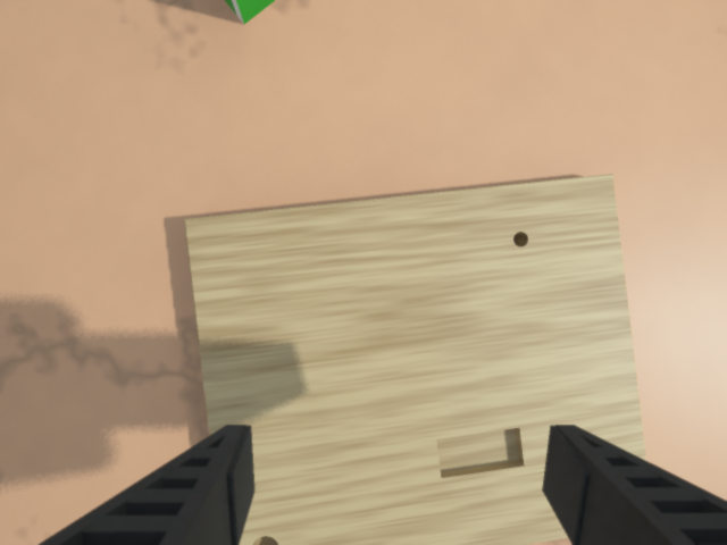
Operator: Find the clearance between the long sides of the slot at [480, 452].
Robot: 1.3 centimetres
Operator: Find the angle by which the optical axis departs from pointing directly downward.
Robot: 4 deg
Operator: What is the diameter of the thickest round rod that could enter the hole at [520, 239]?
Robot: 0.5 centimetres
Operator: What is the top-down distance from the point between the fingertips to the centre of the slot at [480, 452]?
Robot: 4.3 centimetres
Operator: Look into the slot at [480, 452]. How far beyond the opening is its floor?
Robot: 0.4 centimetres
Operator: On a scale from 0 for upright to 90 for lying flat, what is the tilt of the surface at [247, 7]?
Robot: 0 deg
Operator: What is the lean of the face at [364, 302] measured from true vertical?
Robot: 90 deg
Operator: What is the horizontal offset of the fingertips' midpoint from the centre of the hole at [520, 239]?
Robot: 7.3 centimetres
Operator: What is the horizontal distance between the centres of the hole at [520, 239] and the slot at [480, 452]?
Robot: 7.5 centimetres
